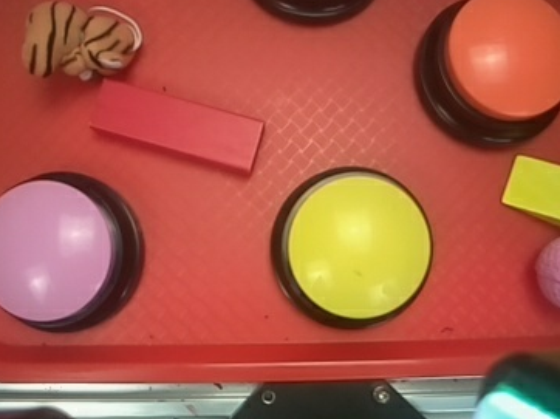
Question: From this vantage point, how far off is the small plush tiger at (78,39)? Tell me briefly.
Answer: Somewhere near 25.0 cm.

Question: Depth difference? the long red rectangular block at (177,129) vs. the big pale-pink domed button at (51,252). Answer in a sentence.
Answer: I'd say 3.7 cm.

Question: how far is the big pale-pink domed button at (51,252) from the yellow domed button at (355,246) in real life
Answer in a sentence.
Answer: They're about 13.9 cm apart.

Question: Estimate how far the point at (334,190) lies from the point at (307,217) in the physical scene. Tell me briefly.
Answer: About 1.8 cm apart.

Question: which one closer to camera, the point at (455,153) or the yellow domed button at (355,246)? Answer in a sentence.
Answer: I'd say the yellow domed button at (355,246).

